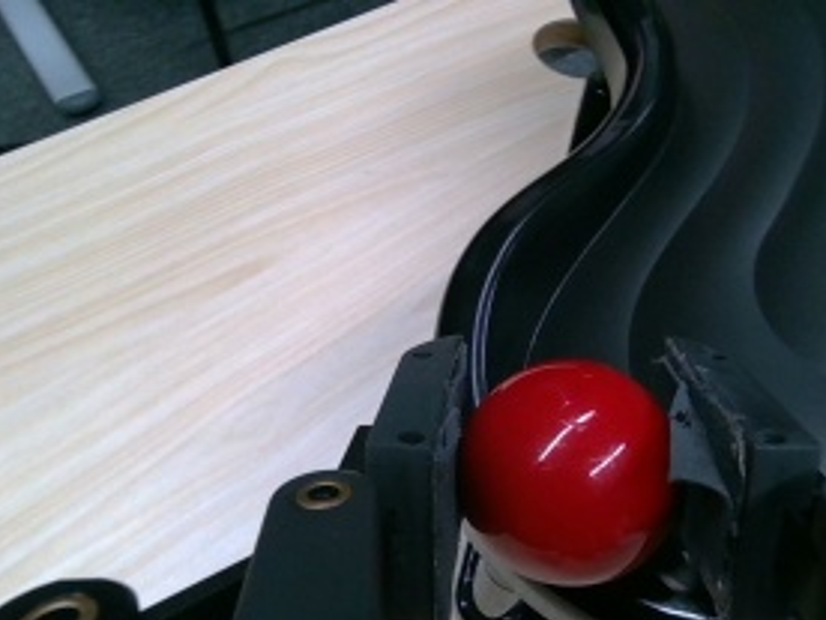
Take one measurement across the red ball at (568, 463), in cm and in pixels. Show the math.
Actual span ≈ 3.2 cm
Edge pixels: (568, 360), (568, 585)
Span in the image = 585 - 360 = 225 px
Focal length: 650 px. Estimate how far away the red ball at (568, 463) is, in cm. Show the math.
Depth = focal length * actual span / span in the image = 650 * 3.2 / 225 = 9.2 cm
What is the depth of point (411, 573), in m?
0.08
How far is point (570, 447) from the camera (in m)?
0.09
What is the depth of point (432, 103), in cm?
32.2
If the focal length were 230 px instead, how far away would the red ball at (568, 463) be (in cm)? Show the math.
Depth = focal length * actual span / span in the image = 230 * 3.2 / 225 = 3.3 cm
